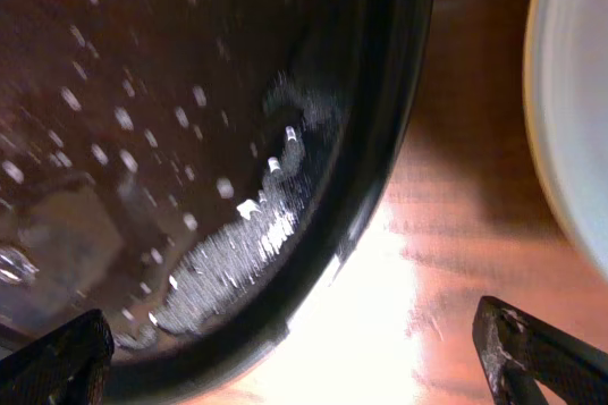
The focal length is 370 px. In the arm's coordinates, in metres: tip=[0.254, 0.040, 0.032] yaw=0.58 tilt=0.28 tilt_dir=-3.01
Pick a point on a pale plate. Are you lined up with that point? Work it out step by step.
Pale plate: at (602, 133)
Spot straight below the gripper: (306, 271)
Error right in the image ≈ 0.076 m
Error up in the image ≈ 0.051 m
Image right, in the arm's axes = (cos(yaw), sin(yaw)) = (cos(0.58), sin(0.58)) = (0.836, 0.548)
Image up, in the arm's axes = (-sin(yaw), cos(yaw)) = (-0.548, 0.836)
Move = error right * image right + error up * image up = 0.076 * (0.836, 0.548) + 0.051 * (-0.548, 0.836) = (0.036, 0.084) m
Target = tip + move = (0.254, 0.040) + (0.036, 0.084) = (0.290, 0.124) m
Length of the move = sqrt(0.036^2 + 0.084^2) = 0.091 m
Lined up (within 0.02 m)? 0.091 >= 0.02, so no
